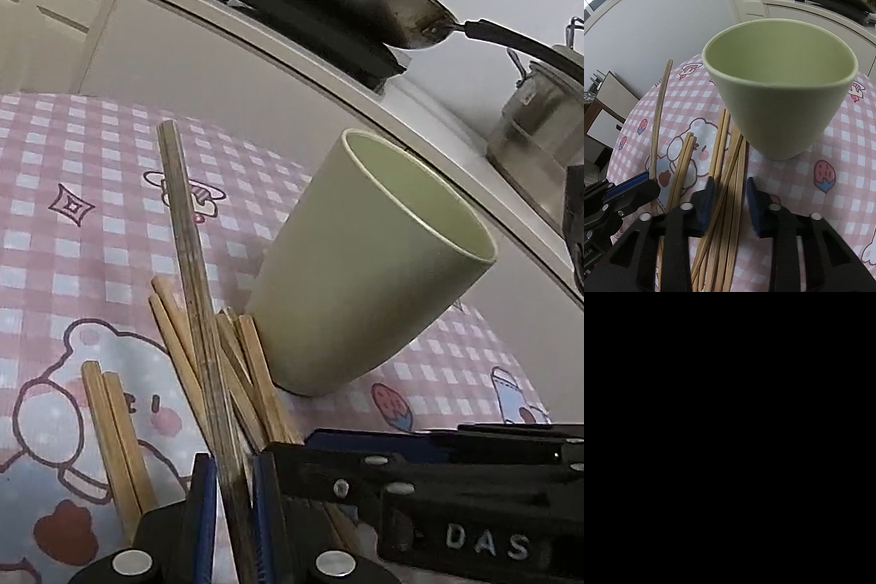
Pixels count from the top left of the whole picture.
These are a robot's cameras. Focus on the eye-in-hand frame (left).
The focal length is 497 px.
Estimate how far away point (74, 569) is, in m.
0.133
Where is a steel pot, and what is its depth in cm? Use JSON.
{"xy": [583, 116], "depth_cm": 47.8}
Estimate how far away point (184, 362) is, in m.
0.202
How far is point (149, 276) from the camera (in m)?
0.229
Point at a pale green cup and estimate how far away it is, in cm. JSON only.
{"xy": [359, 276], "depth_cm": 16.9}
